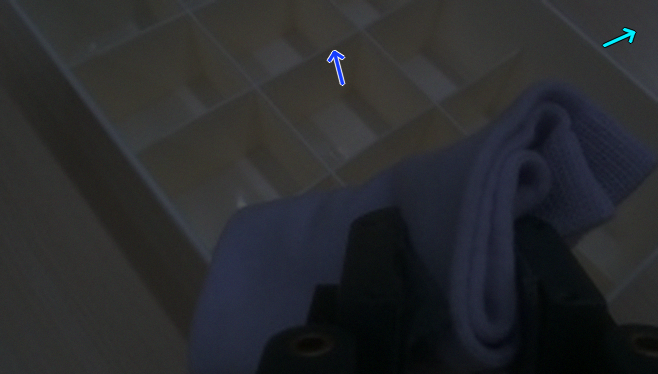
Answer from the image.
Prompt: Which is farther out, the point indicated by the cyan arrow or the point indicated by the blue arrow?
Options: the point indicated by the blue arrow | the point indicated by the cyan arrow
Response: the point indicated by the cyan arrow

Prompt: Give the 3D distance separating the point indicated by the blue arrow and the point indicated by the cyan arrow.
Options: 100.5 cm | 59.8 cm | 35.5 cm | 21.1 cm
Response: 21.1 cm

